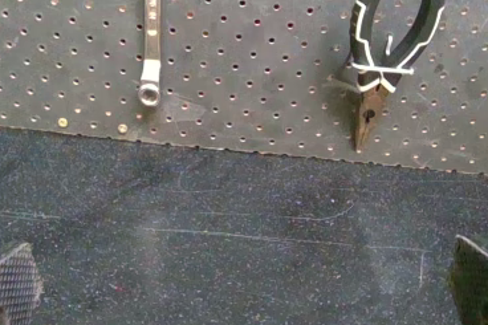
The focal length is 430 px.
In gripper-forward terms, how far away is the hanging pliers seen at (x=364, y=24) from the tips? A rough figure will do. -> 9 inches
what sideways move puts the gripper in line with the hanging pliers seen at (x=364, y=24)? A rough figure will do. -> right by 3 inches
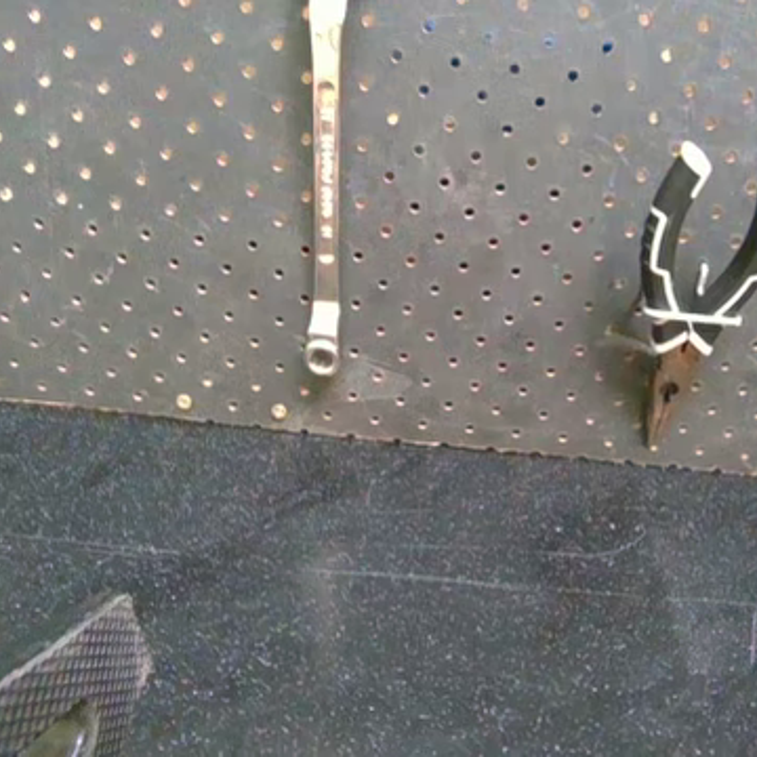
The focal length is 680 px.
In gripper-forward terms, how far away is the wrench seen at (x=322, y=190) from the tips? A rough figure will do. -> 10 inches
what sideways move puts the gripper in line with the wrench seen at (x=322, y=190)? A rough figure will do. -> left by 3 inches
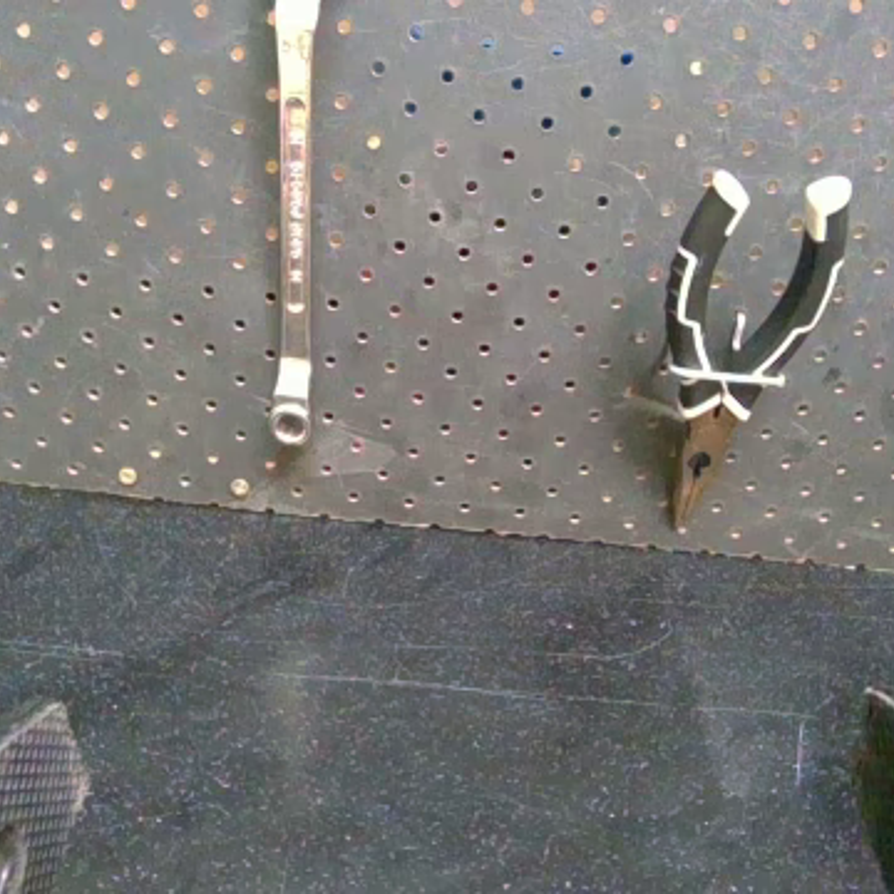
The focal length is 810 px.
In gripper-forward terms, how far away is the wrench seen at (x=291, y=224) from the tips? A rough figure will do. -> 10 inches
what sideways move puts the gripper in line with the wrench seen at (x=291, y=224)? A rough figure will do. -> left by 3 inches
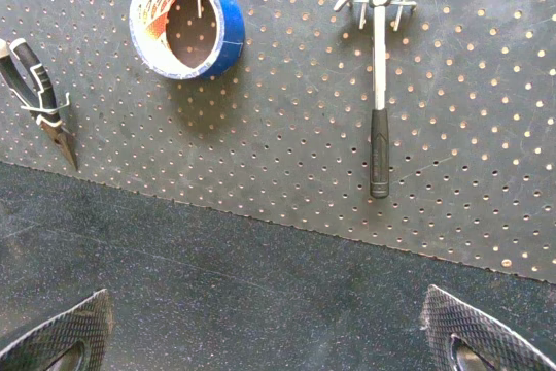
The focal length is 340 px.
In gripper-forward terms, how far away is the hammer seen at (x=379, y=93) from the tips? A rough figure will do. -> 9 inches
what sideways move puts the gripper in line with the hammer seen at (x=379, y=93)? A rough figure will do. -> right by 4 inches
